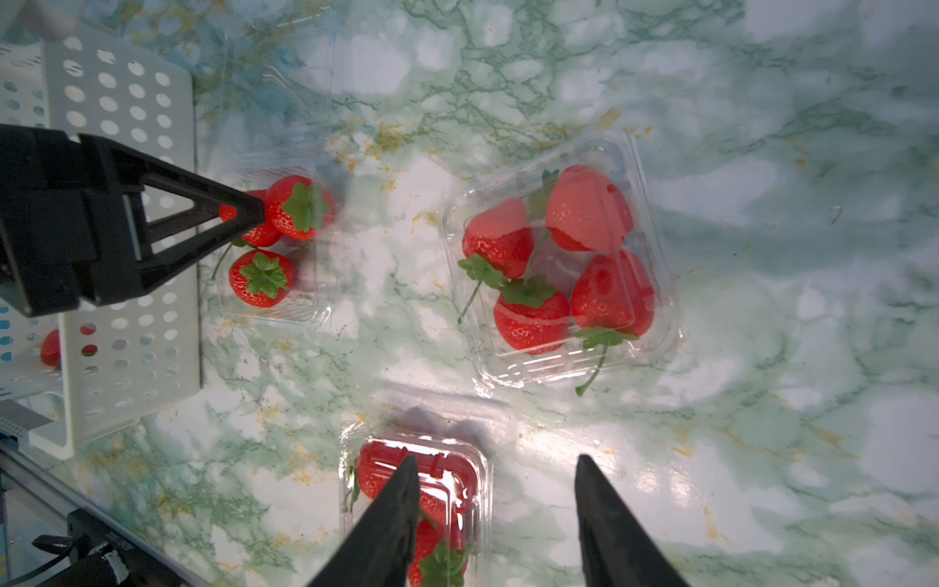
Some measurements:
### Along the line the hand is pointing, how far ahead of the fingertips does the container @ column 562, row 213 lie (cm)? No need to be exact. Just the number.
9

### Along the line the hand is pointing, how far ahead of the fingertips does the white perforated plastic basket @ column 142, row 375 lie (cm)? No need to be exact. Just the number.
13

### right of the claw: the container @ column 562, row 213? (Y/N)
Y

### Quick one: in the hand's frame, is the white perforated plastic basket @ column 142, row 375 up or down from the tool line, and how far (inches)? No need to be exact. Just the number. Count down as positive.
3

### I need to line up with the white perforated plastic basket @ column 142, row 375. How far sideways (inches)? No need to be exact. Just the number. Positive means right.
-11

